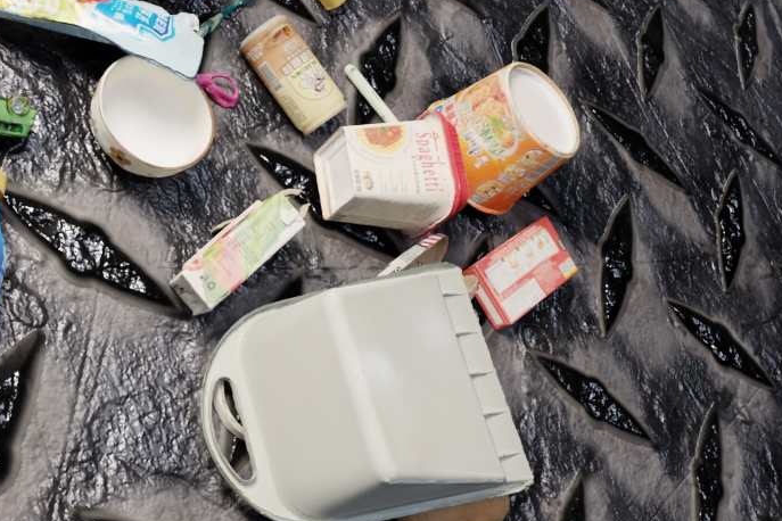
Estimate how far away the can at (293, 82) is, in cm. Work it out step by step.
Opposite edges: (258, 26), (328, 120)
Actual size ≈ 12.0 cm
Size in the image = sqrt((328 - 258)^2 + (120 - 26)^2) = 117 px
Focal length ≈ 1040 px
Depth = focal length * actual size / size in the image = 1040 * 12.0 / 117 = 106.7 cm
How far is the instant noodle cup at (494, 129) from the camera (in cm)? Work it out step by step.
Opposite edges: (462, 161), (571, 106)
Actual size ≈ 13.6 cm
Size in the image = sqrt((571 - 462)^2 + (161 - 106)^2) = 122 px
Depth = focal length * actual size / size in the image = 1040 * 13.6 / 122 = 115.9 cm
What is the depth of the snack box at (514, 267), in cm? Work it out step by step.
Opposite edges: (479, 304), (563, 246)
Actual size ≈ 11.5 cm
Size in the image = sqrt((563 - 479)^2 + (304 - 246)^2) = 102 px
Depth = focal length * actual size / size in the image = 1040 * 11.5 / 102 = 117.3 cm
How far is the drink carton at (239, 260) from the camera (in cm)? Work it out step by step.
Opposite edges: (180, 298), (300, 190)
Actual size ≈ 14.4 cm
Size in the image = sqrt((300 - 180)^2 + (298 - 190)^2) = 161 px
Depth = focal length * actual size / size in the image = 1040 * 14.4 / 161 = 93.0 cm
